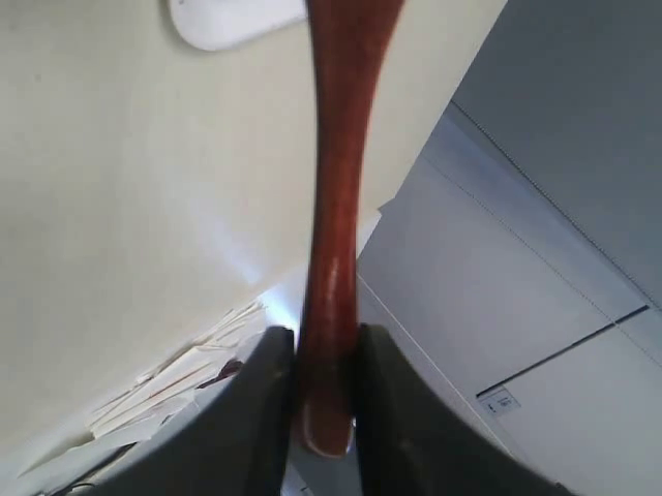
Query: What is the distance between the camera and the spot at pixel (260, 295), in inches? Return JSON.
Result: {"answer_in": 24.5}
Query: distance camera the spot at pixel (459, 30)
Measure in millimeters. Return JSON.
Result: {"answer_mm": 441}
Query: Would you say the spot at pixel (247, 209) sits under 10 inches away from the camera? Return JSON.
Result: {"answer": false}
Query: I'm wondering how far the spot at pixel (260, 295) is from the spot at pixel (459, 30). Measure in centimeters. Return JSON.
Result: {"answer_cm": 36.7}
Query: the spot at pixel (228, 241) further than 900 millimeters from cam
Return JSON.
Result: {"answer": false}
